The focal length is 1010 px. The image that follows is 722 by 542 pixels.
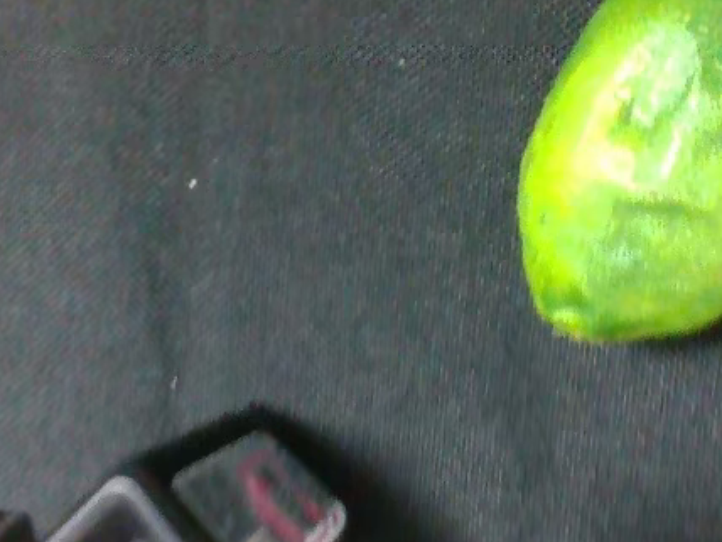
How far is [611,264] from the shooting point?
7.88 inches

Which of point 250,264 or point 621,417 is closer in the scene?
point 621,417

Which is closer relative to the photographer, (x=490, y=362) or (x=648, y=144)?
(x=648, y=144)

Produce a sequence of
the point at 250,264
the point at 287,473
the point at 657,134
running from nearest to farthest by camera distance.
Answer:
the point at 657,134
the point at 287,473
the point at 250,264

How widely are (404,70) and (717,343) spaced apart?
0.339ft

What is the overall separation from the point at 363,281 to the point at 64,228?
8.4 centimetres

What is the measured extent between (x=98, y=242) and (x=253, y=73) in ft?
0.20

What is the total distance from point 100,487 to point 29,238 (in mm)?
105

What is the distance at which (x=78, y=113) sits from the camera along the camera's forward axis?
280mm

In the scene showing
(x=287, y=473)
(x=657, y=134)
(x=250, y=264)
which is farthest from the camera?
(x=250, y=264)

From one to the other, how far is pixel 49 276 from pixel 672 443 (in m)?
0.17

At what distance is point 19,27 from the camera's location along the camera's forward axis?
0.28 metres

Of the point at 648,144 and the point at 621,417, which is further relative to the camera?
the point at 621,417

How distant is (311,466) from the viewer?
0.876 ft

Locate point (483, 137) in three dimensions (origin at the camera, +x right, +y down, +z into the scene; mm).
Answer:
(31, -34, 257)

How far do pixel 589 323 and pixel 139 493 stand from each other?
0.319 feet

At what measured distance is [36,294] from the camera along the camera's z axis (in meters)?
0.28

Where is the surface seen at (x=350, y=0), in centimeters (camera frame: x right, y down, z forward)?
(-0.3, -6.9, 26.4)

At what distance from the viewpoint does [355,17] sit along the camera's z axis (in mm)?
264

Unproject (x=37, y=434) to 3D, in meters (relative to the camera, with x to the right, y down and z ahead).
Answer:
(-0.089, 0.045, 0.284)

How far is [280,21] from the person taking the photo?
26.8 centimetres

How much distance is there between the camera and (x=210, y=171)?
0.894ft

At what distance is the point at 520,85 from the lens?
255mm
